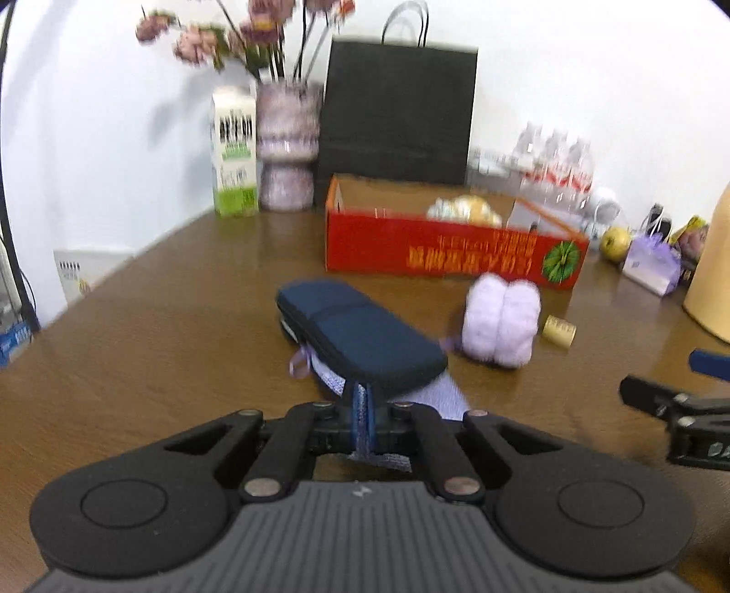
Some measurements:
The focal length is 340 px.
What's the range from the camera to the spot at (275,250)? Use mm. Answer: Looks like 419 mm.
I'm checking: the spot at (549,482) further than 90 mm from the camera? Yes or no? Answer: No.
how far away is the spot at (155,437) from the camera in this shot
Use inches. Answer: Close to 6.3 in.
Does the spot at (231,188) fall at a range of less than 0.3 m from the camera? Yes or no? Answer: No.
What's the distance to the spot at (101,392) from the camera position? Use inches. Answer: I'd estimate 7.1 in.
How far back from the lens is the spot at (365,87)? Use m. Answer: The depth is 0.486 m.
